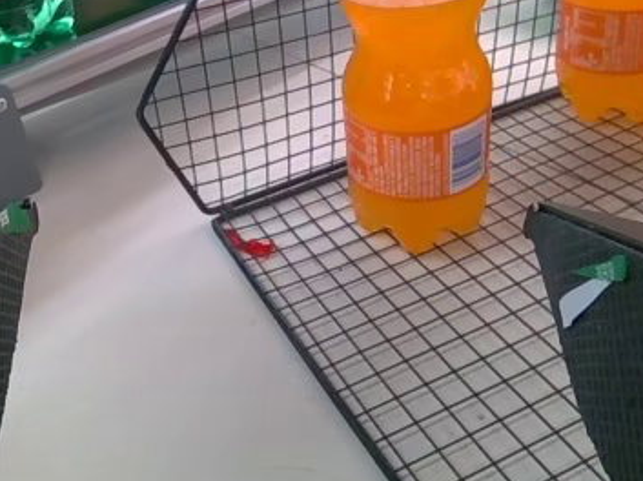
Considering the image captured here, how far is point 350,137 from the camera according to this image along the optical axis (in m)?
0.320

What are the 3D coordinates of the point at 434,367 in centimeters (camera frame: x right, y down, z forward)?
(4.1, 4.7, 28.3)

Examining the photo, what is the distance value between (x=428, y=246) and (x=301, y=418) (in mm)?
105

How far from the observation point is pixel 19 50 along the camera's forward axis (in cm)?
39.8

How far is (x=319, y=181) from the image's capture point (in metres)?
0.389

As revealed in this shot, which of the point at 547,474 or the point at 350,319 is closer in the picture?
the point at 547,474

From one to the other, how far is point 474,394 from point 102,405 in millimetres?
141

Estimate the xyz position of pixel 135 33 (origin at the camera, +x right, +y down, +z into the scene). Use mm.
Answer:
(-114, -128, 425)

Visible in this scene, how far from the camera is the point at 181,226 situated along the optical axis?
0.370 metres

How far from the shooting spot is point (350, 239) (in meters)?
0.348

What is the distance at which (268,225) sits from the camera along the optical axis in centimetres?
36.6

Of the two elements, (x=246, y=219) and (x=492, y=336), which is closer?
(x=492, y=336)

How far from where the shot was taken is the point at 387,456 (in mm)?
256

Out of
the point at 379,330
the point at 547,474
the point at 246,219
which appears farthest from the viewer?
the point at 246,219

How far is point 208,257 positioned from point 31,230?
255 mm

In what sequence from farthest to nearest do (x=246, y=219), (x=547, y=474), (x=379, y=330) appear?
(x=246, y=219), (x=379, y=330), (x=547, y=474)

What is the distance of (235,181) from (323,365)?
5.71 inches

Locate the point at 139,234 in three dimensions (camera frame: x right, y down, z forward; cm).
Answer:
(-9.5, -0.3, 36.9)

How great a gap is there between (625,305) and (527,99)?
36.1cm

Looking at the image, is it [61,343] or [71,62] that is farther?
[71,62]

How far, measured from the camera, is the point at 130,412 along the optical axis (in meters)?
0.279

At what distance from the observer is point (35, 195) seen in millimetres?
410

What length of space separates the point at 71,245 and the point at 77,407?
0.113 metres
